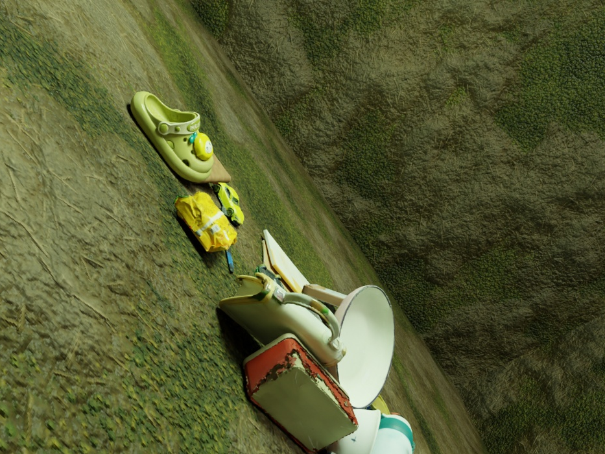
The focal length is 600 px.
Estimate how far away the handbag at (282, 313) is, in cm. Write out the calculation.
Opposite edges: (222, 299), (341, 359)
Real size: about 18.1 cm
Size in pixels = sqrt((341 - 222)^2 + (359 - 299)^2) = 133 px
Depth = focal length * real size / size in pixels = 600 * 18.1 / 133 = 81.7 cm
